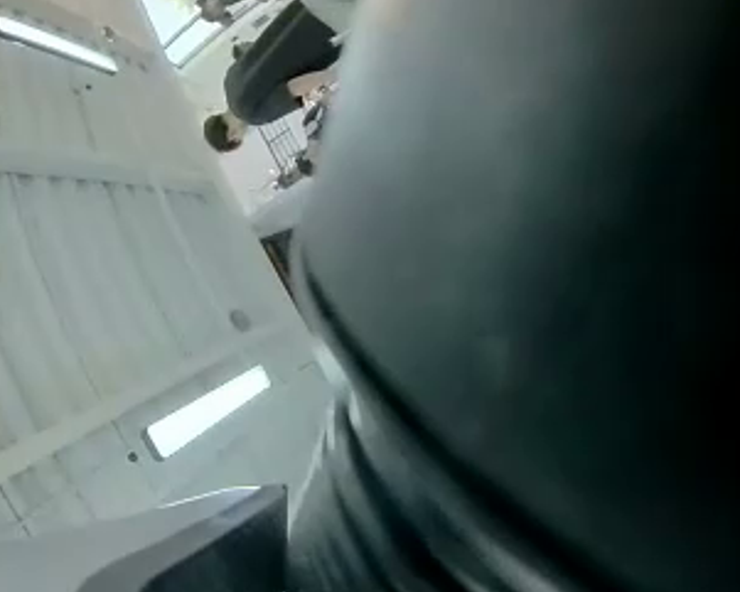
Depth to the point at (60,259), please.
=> About 187.8cm.
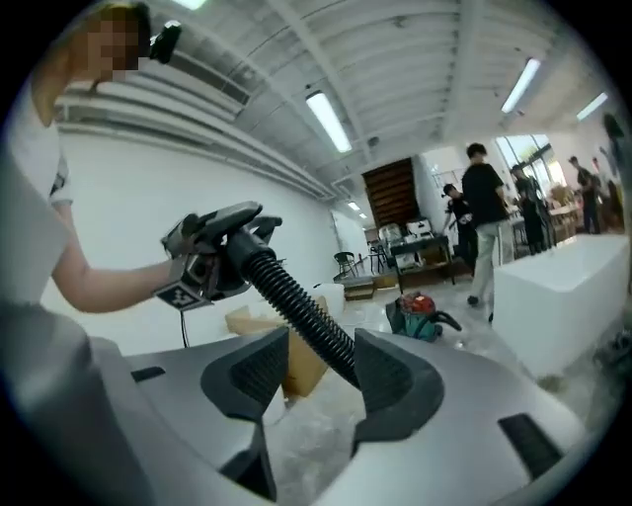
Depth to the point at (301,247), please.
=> About 282.4cm.
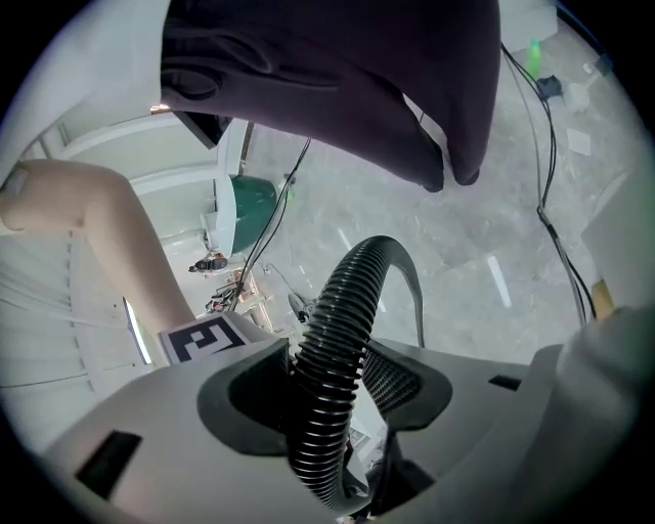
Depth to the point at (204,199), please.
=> About 203.9cm.
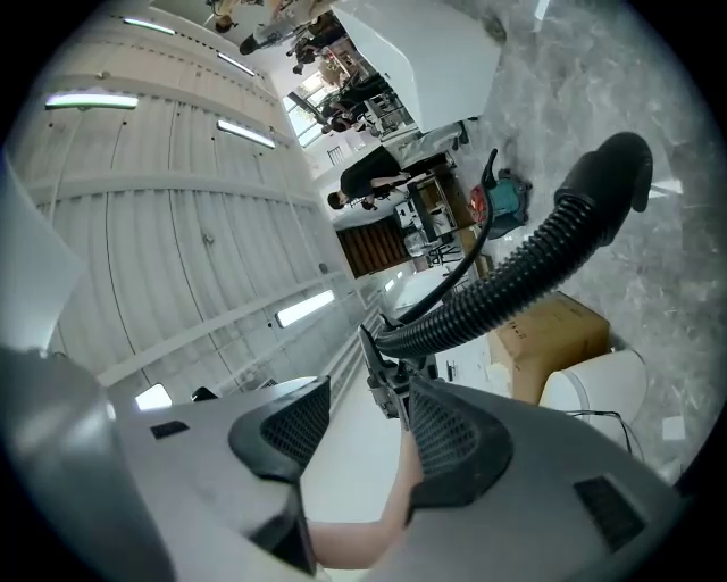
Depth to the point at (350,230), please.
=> About 422.1cm.
